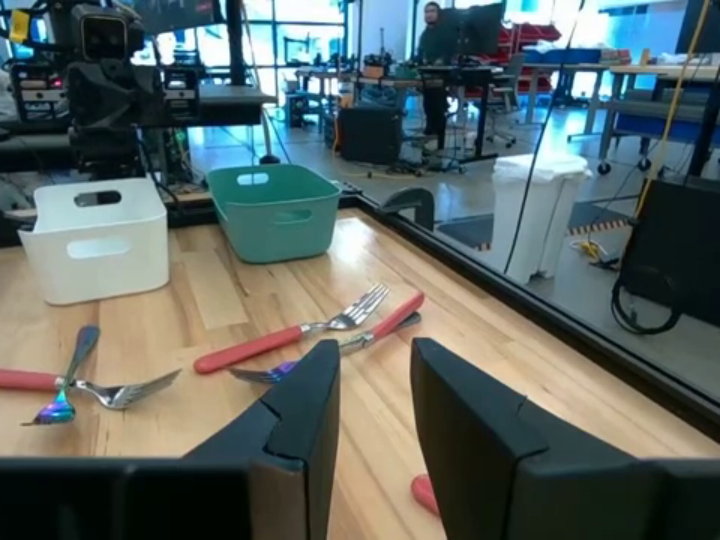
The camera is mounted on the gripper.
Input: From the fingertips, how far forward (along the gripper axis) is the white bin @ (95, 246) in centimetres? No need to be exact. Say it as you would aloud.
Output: Thirty-six centimetres
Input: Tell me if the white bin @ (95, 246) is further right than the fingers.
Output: Nope
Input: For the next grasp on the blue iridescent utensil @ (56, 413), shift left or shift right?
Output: Left
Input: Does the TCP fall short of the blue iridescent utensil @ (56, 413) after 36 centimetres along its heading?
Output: Nope
